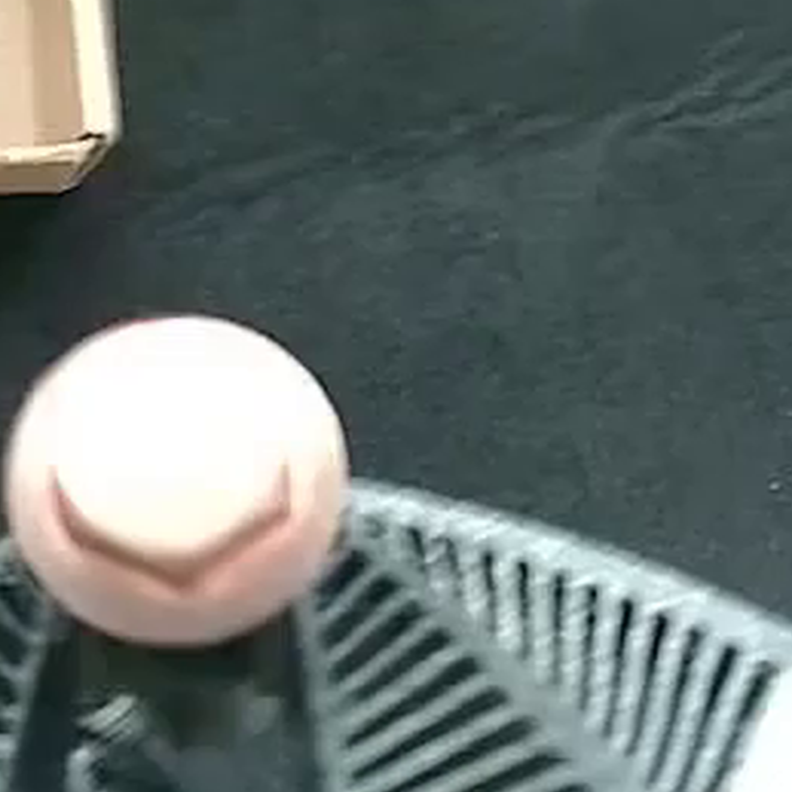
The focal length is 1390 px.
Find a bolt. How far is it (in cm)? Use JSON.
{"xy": [178, 478], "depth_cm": 9.4}
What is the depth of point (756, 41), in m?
0.327
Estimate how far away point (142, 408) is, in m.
0.095
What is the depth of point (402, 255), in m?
0.300
